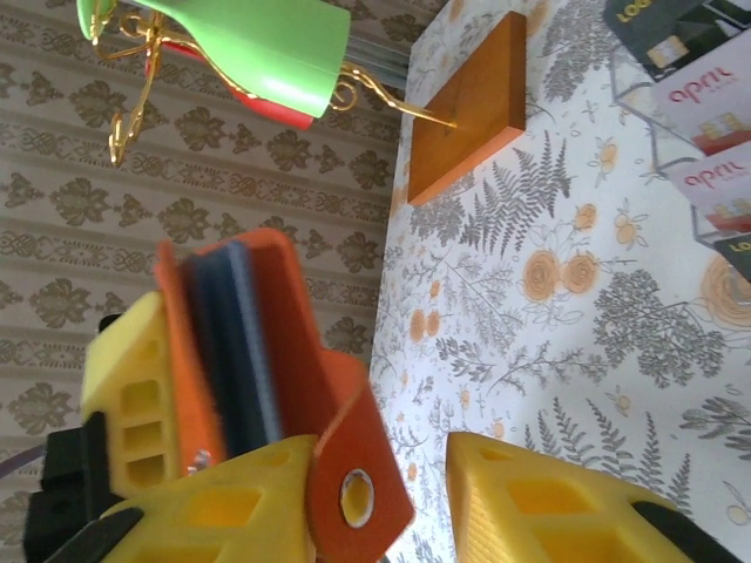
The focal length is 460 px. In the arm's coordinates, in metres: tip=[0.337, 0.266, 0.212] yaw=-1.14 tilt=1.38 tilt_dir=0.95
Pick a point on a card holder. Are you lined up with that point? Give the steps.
Card holder: at (241, 340)
Going straight down, the gripper lands at: (384, 455)
Gap right in the picture ≈ -0.021 m
Gap up in the picture ≈ 0.031 m
Picture right, in the arm's axes = (cos(yaw), sin(yaw)) = (cos(-1.14), sin(-1.14)) = (0.418, -0.909)
Picture up, in the arm's axes = (-sin(yaw), cos(yaw)) = (0.909, 0.418)
Move = gap right × picture right + gap up × picture up = -0.021 × (0.418, -0.909) + 0.031 × (0.909, 0.418) = (0.019, 0.032) m
Target = tip + move = (0.337, 0.266) + (0.019, 0.032) = (0.356, 0.298) m
Distance to move = √(0.019² + 0.032²) = 0.037 m
Lined up (within 0.02 m)? 0.037 ≥ 0.02, so no
